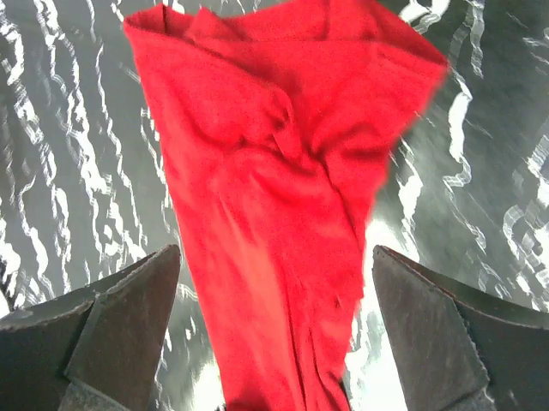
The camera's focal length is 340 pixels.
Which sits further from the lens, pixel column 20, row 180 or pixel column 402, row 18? Pixel column 20, row 180.
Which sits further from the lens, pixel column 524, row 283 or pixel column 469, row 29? Pixel column 524, row 283.
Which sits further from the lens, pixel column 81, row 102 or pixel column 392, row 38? Pixel column 81, row 102.
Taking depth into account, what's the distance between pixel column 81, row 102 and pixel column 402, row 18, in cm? 30.8 centimeters.
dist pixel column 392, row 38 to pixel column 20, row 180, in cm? 41.9 centimeters.
